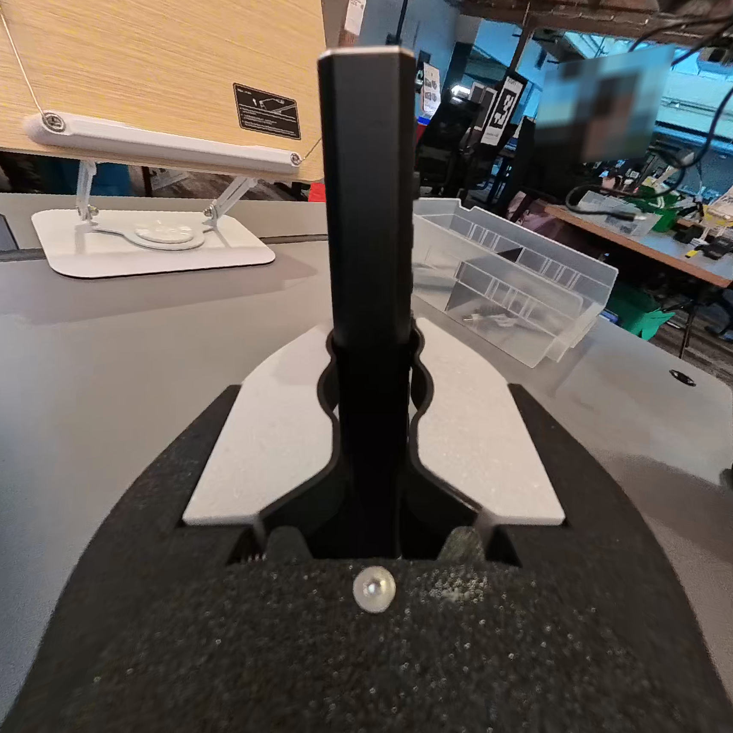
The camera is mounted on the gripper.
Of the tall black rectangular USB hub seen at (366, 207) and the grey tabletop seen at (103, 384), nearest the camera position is the tall black rectangular USB hub.
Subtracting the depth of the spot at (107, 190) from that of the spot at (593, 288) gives -132.0 centimeters.
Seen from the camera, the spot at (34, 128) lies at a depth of 23.6 centimeters.
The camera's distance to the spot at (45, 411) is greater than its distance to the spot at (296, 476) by 15.3 centimeters.
